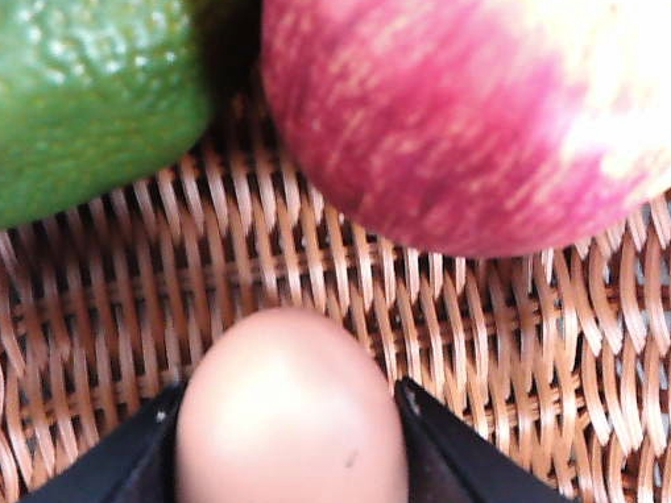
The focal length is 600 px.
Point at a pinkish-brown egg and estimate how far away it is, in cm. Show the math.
Location: (293, 472)
Edges: (177, 439), (402, 439)
Size in the image = 402 - 177 = 225 px
True size ≈ 3.8 cm
Distance = focal length × true size / size in the image = 600 × 3.8 / 225 = 10.1 cm
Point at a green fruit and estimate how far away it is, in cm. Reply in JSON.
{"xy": [40, 71], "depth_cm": 8.1}
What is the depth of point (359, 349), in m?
0.11
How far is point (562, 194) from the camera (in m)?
0.07
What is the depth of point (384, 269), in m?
0.13
